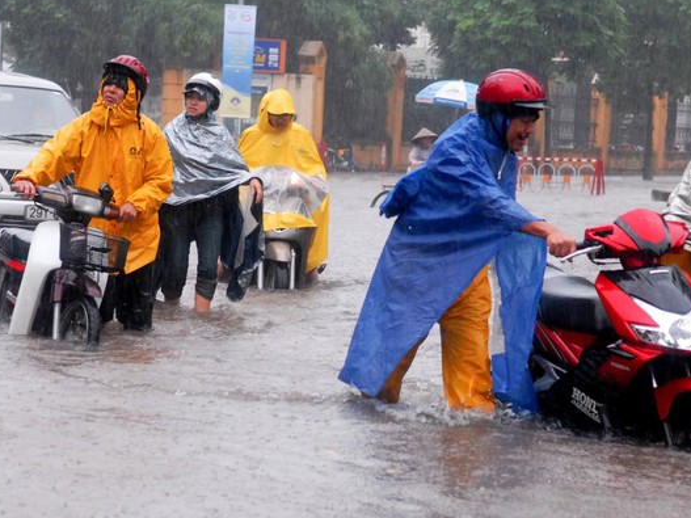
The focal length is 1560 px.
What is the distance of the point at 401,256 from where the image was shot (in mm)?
6669

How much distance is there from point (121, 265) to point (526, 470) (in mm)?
3225

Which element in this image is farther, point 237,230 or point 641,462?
point 237,230

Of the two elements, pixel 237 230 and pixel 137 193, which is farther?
pixel 237 230

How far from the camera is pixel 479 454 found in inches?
235

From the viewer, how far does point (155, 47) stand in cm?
3959

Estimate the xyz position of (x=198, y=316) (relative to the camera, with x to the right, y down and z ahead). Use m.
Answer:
(-0.95, 0.37, 10.13)

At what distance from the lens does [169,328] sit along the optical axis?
371 inches

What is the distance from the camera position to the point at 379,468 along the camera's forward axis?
5.63 metres

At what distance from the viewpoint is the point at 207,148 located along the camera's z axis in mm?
10342

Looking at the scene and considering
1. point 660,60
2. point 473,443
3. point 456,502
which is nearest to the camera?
point 456,502

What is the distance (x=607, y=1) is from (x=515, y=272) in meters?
36.8

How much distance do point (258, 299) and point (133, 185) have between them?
303 centimetres

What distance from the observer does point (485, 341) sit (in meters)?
6.61

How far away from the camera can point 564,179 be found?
3649 centimetres

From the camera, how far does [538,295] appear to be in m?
6.48

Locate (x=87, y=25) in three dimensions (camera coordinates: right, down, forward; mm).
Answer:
(-6731, -6082, 40577)

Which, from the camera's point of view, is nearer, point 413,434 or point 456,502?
point 456,502

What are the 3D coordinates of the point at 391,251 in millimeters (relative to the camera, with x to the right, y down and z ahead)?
(198, -34, 6727)

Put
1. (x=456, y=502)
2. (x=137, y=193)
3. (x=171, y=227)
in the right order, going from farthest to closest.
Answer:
(x=171, y=227)
(x=137, y=193)
(x=456, y=502)

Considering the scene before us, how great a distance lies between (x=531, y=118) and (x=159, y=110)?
1371 inches

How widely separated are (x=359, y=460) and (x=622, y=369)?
3.63 ft

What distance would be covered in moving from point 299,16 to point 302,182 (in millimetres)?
29894
